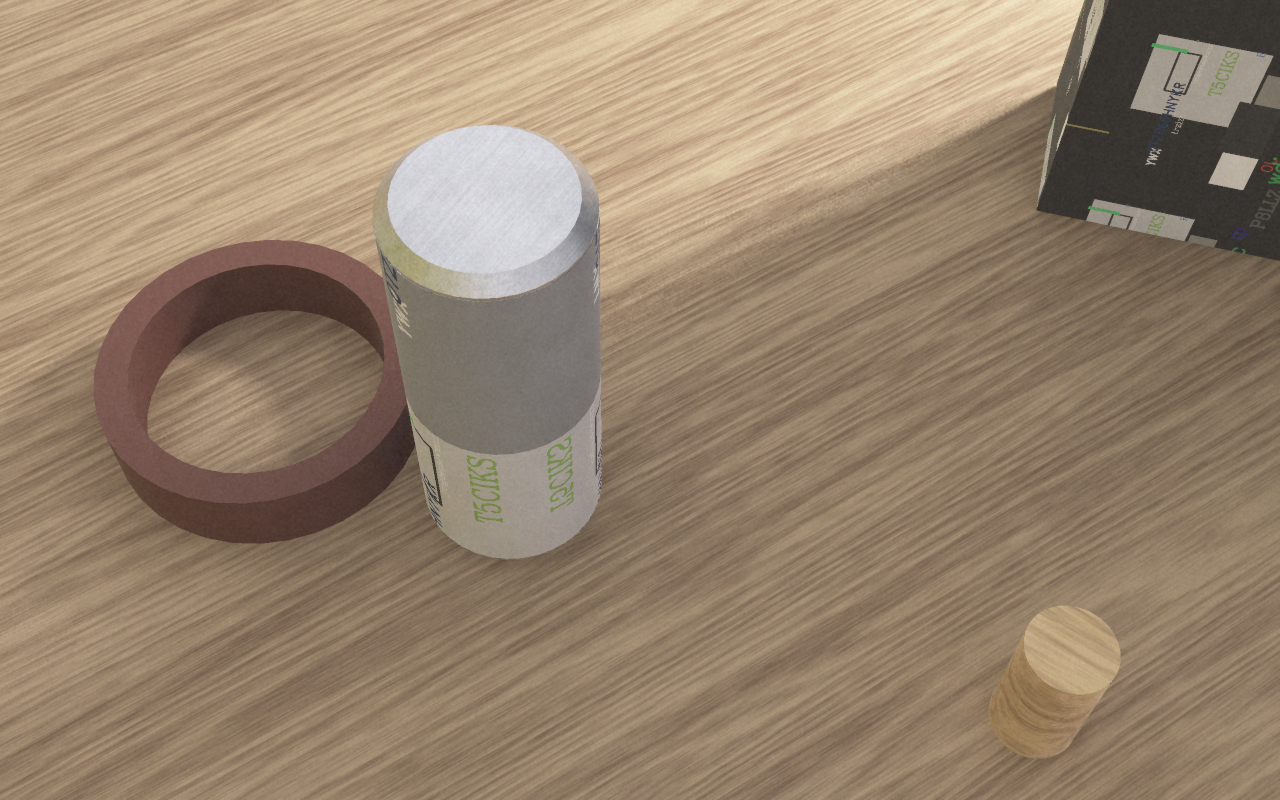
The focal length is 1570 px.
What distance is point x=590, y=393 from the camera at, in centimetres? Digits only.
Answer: 41.3
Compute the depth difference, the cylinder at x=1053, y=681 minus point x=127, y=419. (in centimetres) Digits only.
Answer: -6.3
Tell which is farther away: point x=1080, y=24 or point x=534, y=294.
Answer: point x=1080, y=24
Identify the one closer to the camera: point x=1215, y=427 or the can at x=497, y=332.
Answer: can at x=497, y=332
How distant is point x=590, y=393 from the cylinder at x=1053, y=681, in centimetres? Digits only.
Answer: 13.9
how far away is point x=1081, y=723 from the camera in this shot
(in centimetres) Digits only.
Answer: 41.7
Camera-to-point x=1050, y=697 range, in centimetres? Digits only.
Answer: 40.0
